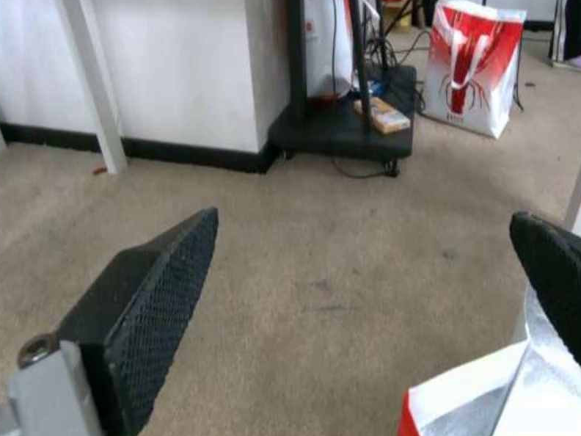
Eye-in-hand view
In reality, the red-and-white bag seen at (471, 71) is 0.284m wide.
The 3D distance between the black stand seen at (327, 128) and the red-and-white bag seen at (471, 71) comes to 0.498m.
